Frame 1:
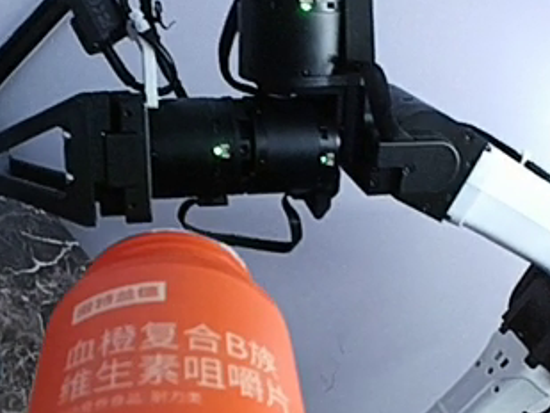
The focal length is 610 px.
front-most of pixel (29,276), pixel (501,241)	Pixel (501,241).
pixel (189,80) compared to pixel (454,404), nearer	Pixel (454,404).
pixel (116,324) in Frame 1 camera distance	3.7 in.
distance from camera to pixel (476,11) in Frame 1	29.8 in.
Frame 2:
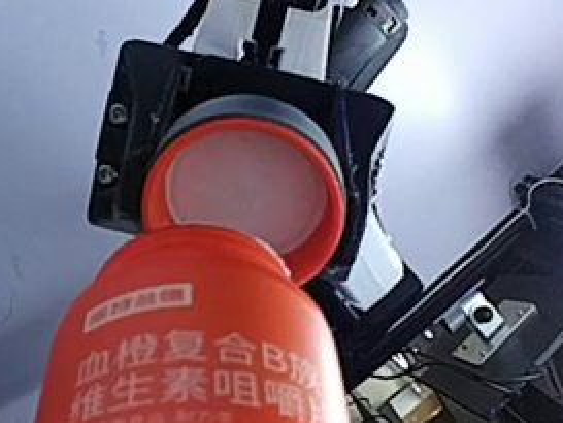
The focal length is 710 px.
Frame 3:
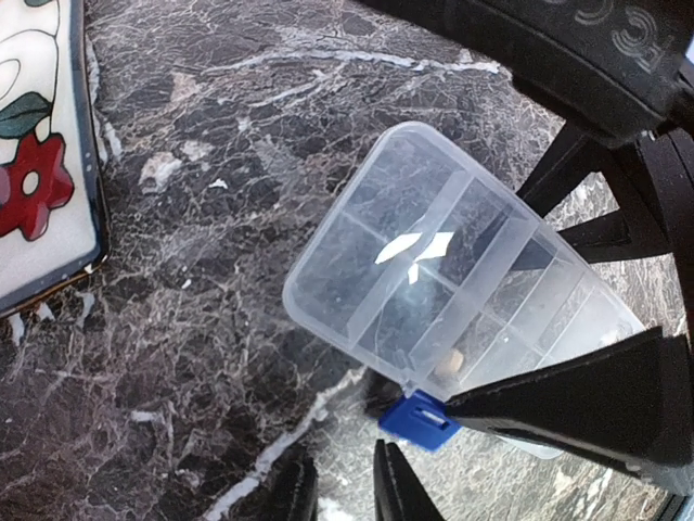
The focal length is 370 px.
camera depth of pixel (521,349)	4.5 in.
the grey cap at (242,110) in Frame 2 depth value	6.6 in.
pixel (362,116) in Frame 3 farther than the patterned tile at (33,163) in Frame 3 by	1.9 in.
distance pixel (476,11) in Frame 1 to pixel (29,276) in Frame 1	25.2 in.
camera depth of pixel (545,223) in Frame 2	35.8 in.
